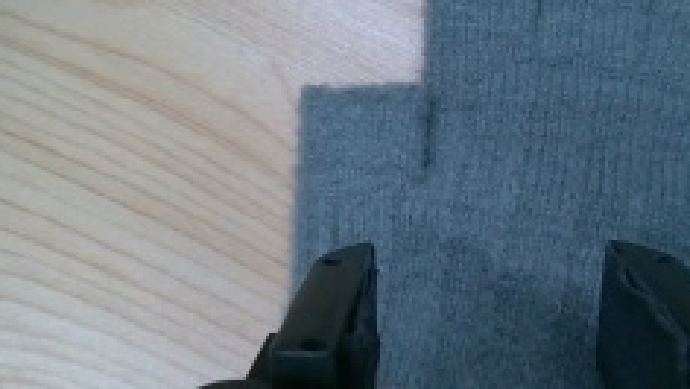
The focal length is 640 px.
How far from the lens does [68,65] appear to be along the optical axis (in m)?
0.177

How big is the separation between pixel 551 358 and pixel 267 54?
3.92 inches

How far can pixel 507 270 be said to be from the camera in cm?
12.1

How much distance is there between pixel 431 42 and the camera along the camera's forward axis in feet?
0.502

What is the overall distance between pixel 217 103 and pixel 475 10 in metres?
0.066

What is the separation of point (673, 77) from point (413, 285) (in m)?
0.069

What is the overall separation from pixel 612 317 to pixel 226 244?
0.093 m

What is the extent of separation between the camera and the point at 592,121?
0.128 meters

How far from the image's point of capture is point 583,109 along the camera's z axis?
129mm

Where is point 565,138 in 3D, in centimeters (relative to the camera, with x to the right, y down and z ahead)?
(4.6, -1.2, 12.8)

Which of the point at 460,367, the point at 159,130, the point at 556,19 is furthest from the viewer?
the point at 159,130

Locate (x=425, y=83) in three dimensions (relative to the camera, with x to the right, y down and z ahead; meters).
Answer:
(0.019, -0.026, 0.150)

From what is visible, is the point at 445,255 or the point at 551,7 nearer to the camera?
the point at 445,255

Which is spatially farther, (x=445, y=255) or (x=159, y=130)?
(x=159, y=130)

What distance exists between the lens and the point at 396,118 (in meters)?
0.149

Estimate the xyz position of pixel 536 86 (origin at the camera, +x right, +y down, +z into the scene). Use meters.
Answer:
(0.041, -0.023, 0.134)

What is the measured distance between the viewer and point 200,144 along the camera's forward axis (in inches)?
6.34

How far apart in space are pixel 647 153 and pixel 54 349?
0.140m

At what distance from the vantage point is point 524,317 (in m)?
0.117

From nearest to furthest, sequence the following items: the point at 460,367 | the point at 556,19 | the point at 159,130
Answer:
the point at 460,367 → the point at 556,19 → the point at 159,130

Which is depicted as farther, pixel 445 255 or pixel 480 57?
pixel 480 57

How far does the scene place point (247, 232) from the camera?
0.498 feet
